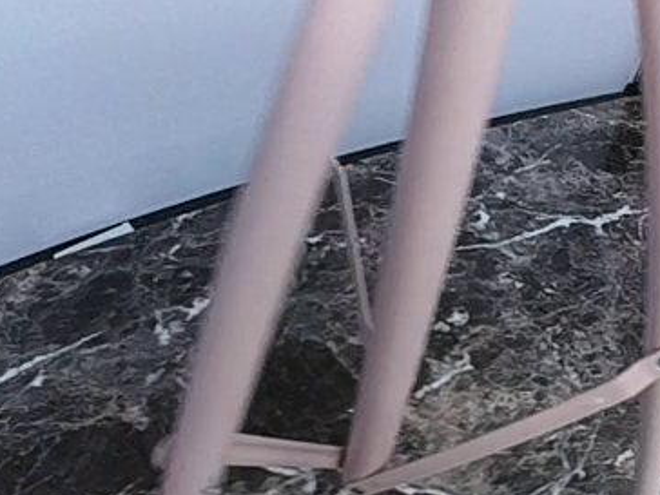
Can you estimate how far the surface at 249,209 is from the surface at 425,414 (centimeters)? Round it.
24
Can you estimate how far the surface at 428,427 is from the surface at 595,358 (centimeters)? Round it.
12
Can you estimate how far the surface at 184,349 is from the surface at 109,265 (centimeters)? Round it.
9
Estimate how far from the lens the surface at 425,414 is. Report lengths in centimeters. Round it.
32
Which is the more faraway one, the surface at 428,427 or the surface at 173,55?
surface at 173,55
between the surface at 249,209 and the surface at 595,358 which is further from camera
surface at 595,358
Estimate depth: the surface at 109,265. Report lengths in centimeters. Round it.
39
